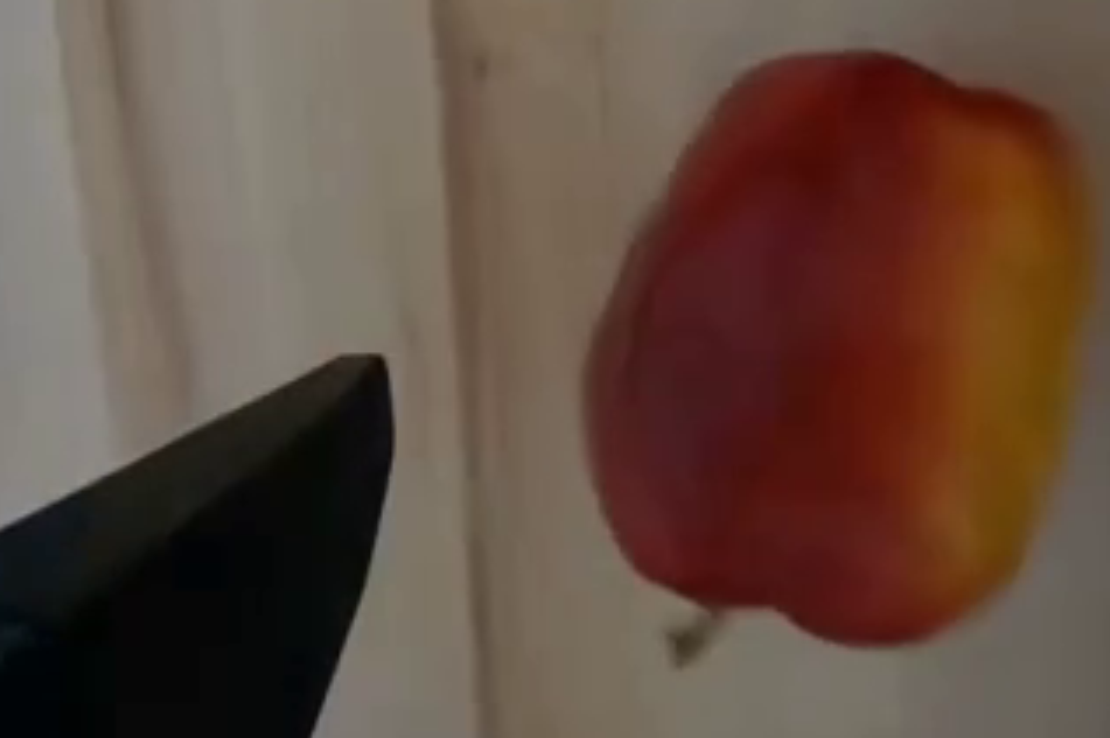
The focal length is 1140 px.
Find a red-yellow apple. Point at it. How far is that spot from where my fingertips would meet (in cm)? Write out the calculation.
Where the fingertips would meet: pixel (790, 422), depth ≈ 11.0 cm
Red-yellow apple: pixel (849, 355), depth ≈ 15.9 cm
Forward = object depth − fingertip depth = 15.9 − 11.0 = 4.9 cm
Right of the fingertips ≈ 1.3 cm
Down from the fingertips ≈ -0.1 cm
Distance = √(forward² + right² + down²) = √(4.9² + 1.3² + (-0.1)²) = 5.1 cm
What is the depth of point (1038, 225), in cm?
16.7
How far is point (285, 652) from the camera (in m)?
0.084
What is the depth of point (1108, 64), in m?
0.206
